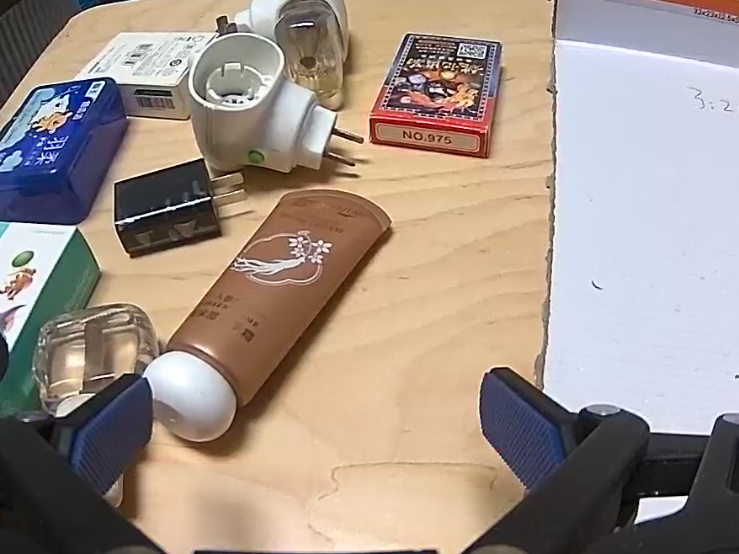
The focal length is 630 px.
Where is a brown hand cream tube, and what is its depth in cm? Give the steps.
Position in the image: (313, 237)
Endpoints: (221, 275), (298, 337)
Size in the image = sqrt((298 - 221)^2 + (337 - 275)^2) = 99 px
Real size ≈ 3.6 cm
Distance = focal length * real size / size in the image = 630 * 3.6 / 99 = 22.9 cm
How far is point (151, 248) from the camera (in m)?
0.28
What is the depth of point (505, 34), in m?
0.37
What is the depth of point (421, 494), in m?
0.19
